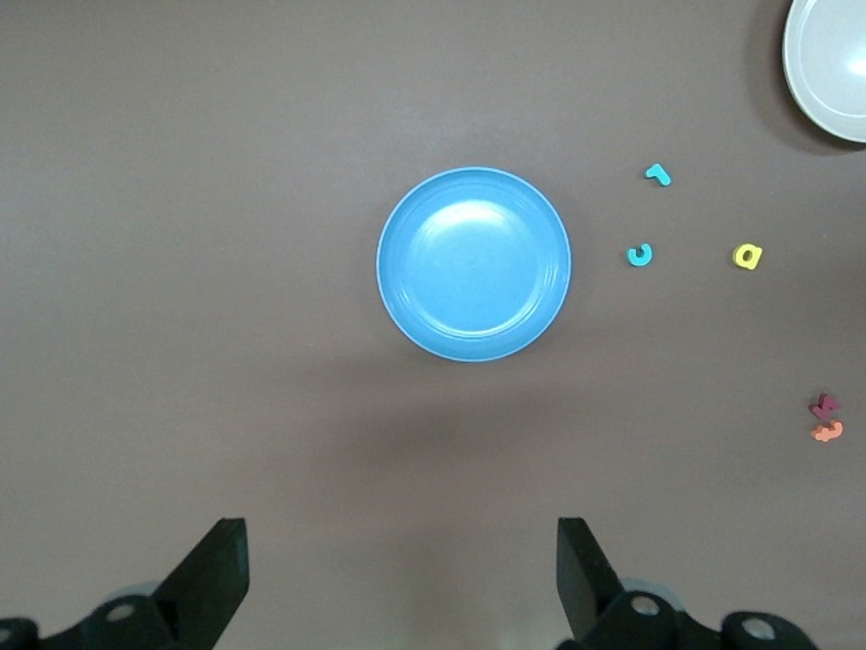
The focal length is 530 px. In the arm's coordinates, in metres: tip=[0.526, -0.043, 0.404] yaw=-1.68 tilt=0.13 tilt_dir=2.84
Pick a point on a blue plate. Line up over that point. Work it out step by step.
Blue plate: at (474, 260)
Going straight down, the gripper lands at: (436, 307)
Gap right in the image ~ 0.039 m
Gap up in the image ~ 0.048 m
Image right, in the arm's axes = (cos(yaw), sin(yaw)) = (cos(-1.68), sin(-1.68)) = (-0.109, -0.994)
Image up, in the arm's axes = (-sin(yaw), cos(yaw)) = (0.994, -0.109)
Move = gap right * image right + gap up * image up = 0.039 * (-0.109, -0.994) + 0.048 * (0.994, -0.109) = (0.043, -0.044) m
New position = tip + move = (0.526, -0.043) + (0.043, -0.044) = (0.569, -0.087) m
Distance to move = sqrt(0.043**2 + (-0.044)**2) = 0.062 m
Lined up to begin with (within 0.02 m)? 0.062 >= 0.02, so no
